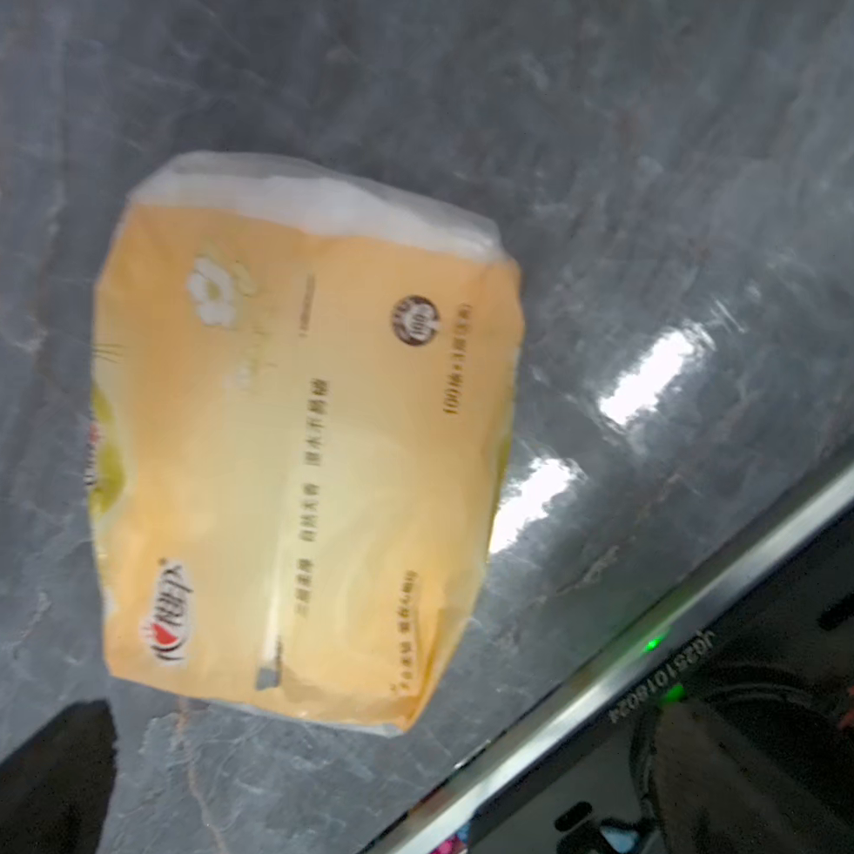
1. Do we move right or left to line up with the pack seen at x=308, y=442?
left
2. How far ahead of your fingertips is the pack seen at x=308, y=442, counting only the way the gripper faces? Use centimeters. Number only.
6.5
